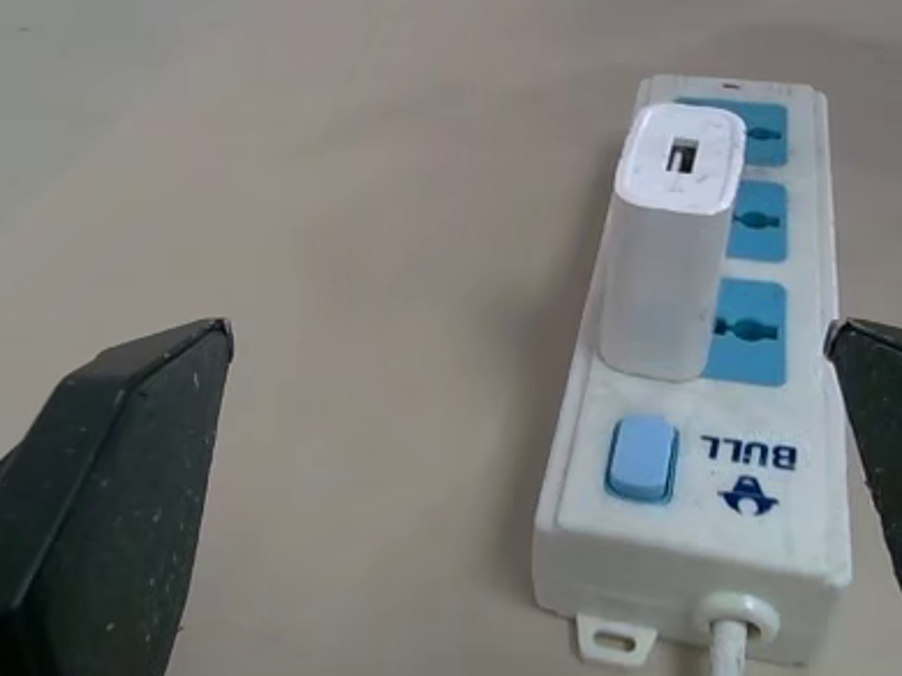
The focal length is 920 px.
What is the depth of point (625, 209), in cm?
16.3
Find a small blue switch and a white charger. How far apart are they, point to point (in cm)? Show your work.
Small blue switch: pixel (641, 459), depth ≈ 16.6 cm
White charger: pixel (669, 241), depth ≈ 16.2 cm
Gap across the image ≈ 4.0 cm
Depth gap = 16.6 − 16.2 = 0.4 cm
Total distance = √(gap across the image² + depth gap²) = √(4.0² + 0.4²) = 4.0 cm
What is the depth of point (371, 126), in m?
0.32
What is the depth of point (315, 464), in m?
0.21
